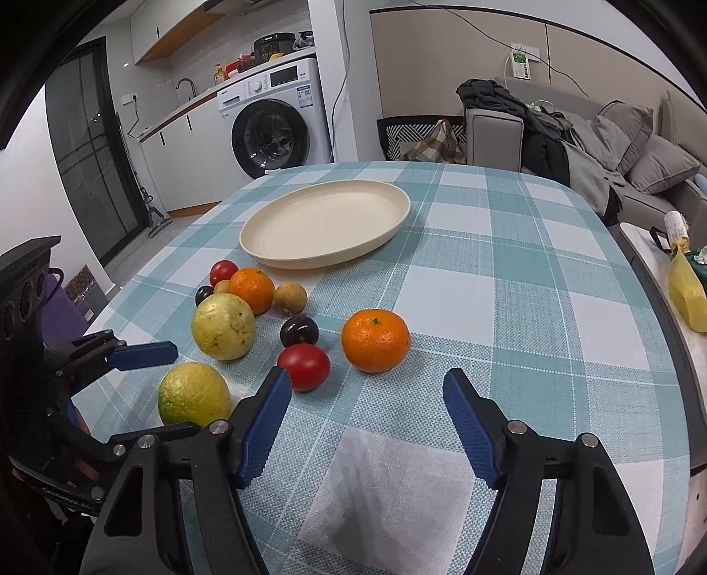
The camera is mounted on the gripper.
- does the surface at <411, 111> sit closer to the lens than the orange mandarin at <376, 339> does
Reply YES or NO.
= NO
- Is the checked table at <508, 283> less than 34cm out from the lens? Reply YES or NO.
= YES
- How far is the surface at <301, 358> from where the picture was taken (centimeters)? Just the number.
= 14.7
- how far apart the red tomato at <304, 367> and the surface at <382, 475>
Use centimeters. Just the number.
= 7.2
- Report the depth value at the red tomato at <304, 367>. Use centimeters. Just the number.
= 14.6
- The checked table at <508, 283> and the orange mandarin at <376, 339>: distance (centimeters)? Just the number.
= 13.5
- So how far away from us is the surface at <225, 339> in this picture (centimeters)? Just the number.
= 15.7
